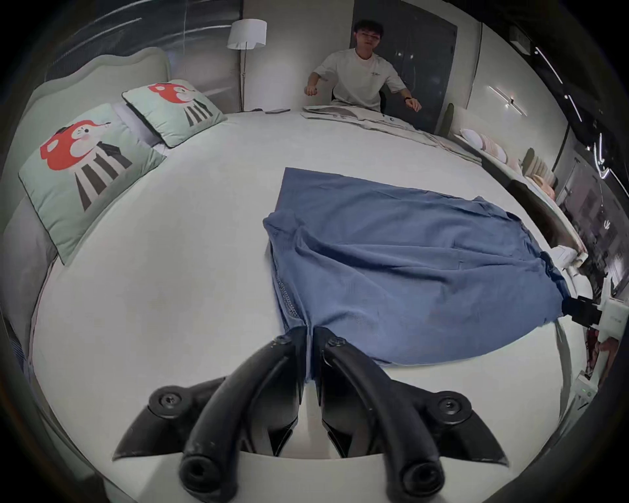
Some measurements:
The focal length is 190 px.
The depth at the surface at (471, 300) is 0.17 m.
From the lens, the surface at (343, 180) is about 0.32 m away.
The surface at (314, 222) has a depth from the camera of 0.24 m.
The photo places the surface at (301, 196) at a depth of 0.28 m.
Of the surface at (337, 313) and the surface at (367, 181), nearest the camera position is the surface at (337, 313).
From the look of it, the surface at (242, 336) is 0.15 m from the camera.
